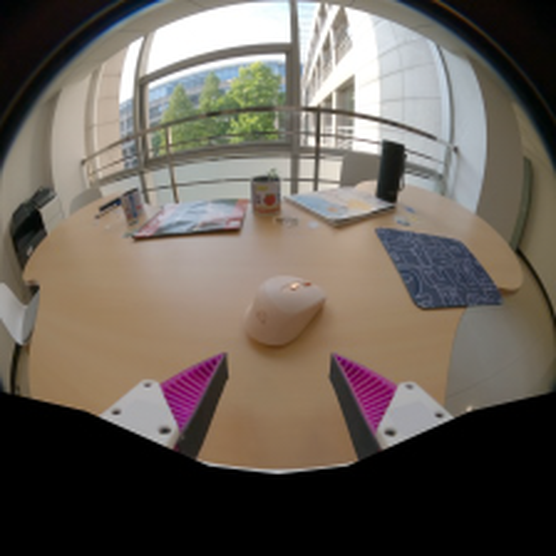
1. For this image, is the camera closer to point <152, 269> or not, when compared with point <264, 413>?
no
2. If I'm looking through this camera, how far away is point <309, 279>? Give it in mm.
about 327 mm
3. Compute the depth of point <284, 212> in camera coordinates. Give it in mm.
about 523 mm
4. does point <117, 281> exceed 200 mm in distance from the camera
yes
